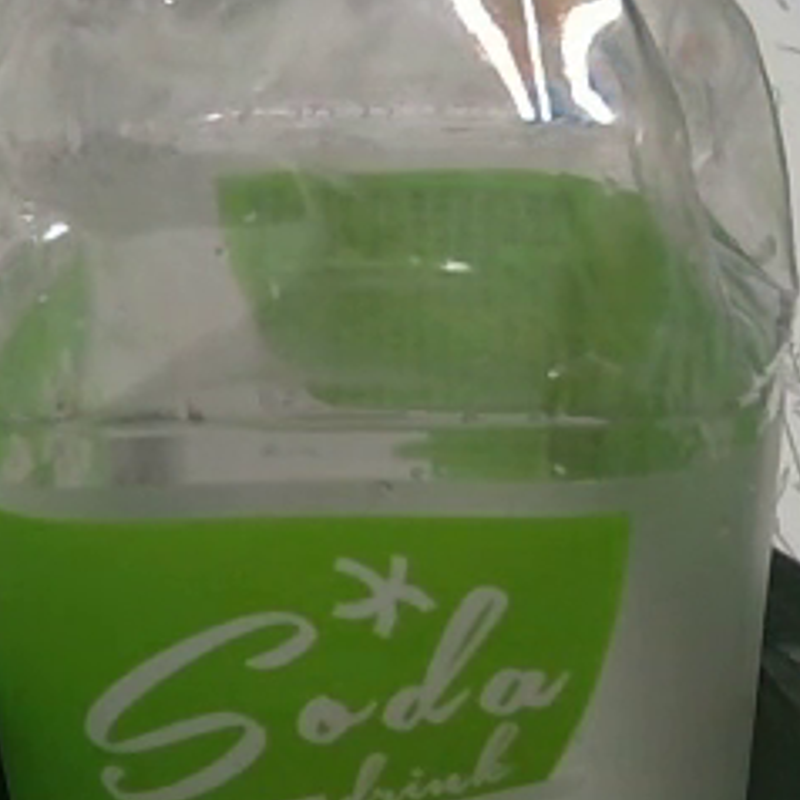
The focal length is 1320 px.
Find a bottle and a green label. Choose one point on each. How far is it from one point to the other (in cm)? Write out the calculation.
Bottle: pixel (337, 200), depth ≈ 7.1 cm
Green label: pixel (277, 731), depth ≈ 7.5 cm
Offset across the image ≈ 3.0 cm
Depth offset = 7.5 − 7.1 = 0.4 cm
Total distance = √(offset across the image² + depth offset²) = √(3.0² + 0.4²) = 3.0 cm
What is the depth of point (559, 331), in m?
0.071
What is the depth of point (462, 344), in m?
0.070
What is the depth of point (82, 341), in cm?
7.2
